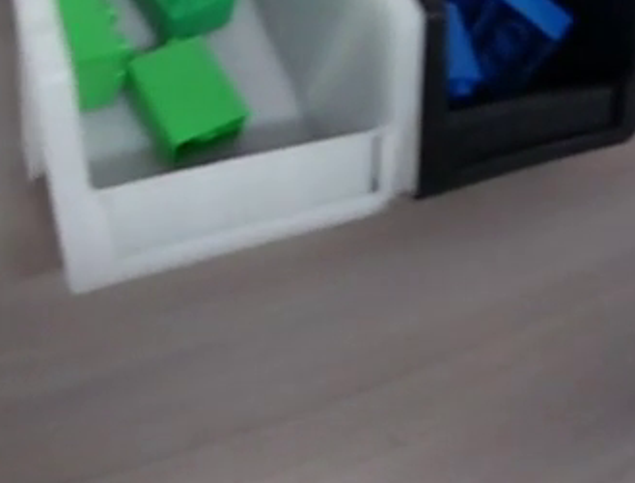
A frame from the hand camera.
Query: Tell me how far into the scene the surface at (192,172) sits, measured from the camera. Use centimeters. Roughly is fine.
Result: The z-distance from the camera to the surface at (192,172) is 24 centimetres.
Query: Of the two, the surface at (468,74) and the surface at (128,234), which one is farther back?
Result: Of the two, the surface at (468,74) and the surface at (128,234), the farther is the surface at (468,74).
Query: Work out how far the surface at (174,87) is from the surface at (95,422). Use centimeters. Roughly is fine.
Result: The distance separating the surface at (174,87) and the surface at (95,422) is roughly 12 centimetres.
